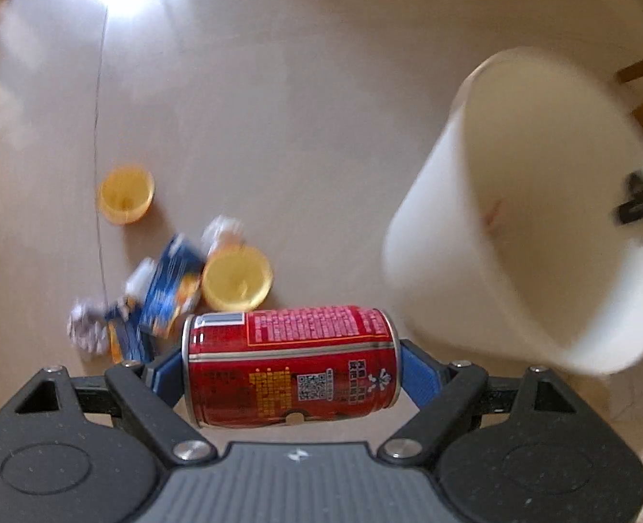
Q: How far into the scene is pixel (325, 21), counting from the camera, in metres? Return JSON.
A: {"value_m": 0.502}
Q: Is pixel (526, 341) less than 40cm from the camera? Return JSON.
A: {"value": true}
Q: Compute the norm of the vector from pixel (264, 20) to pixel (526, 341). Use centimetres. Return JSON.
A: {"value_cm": 57.7}
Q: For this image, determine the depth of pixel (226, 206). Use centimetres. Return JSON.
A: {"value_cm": 43.7}
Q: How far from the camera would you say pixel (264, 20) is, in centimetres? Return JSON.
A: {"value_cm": 49.4}
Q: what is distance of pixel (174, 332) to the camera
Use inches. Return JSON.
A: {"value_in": 14.7}
